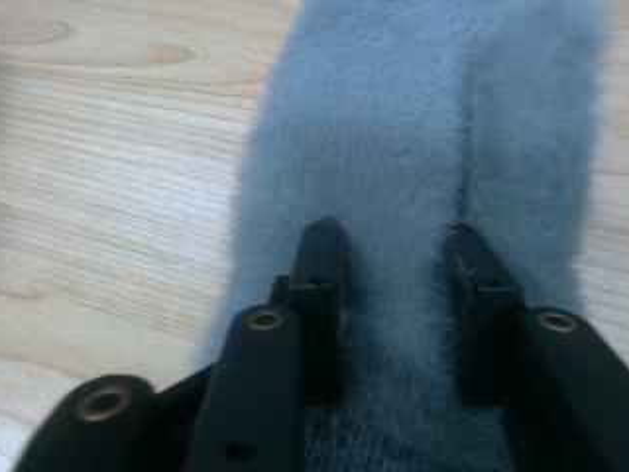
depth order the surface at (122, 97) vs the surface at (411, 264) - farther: the surface at (122, 97)
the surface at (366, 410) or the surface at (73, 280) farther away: the surface at (73, 280)
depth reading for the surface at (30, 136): 14.7 centimetres
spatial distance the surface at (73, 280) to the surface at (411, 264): 9.4 centimetres
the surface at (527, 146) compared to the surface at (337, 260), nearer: the surface at (337, 260)
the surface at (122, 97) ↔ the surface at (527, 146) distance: 13.2 centimetres
